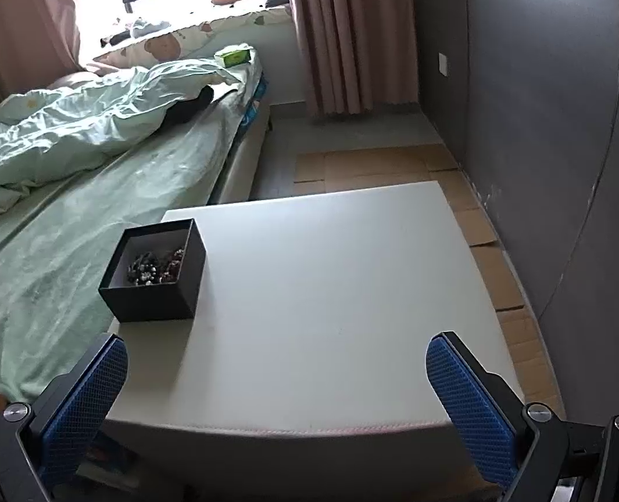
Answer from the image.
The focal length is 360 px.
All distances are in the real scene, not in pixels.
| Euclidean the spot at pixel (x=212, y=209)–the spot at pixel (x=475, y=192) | 989 millimetres |
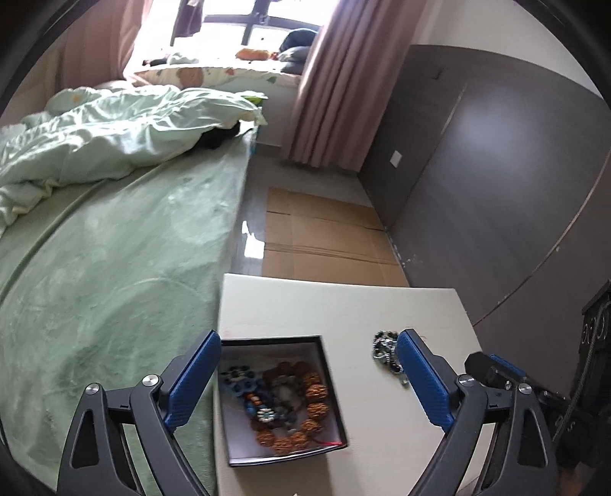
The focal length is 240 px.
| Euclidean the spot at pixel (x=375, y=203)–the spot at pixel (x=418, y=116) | 623 millimetres |
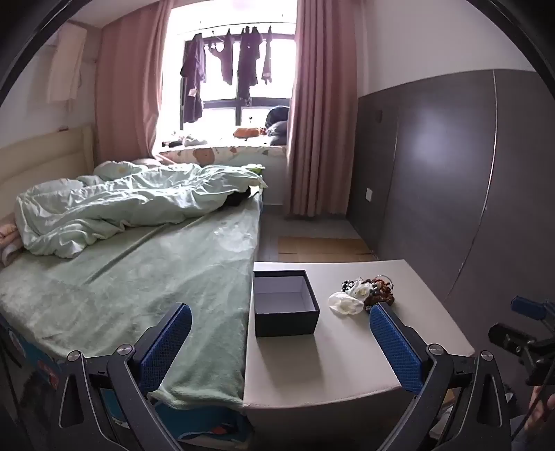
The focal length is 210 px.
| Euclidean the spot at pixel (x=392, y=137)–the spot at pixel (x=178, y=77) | 2448 millimetres |
